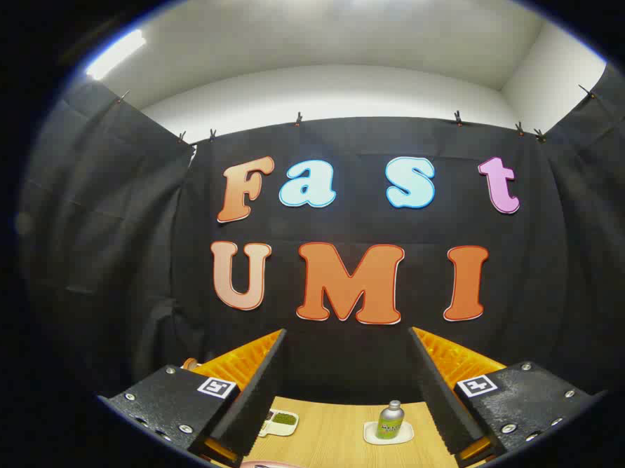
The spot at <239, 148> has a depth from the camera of 96.0 cm.
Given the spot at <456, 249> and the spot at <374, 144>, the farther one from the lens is the spot at <374, 144>.
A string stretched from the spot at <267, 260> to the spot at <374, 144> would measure 62.0 cm.
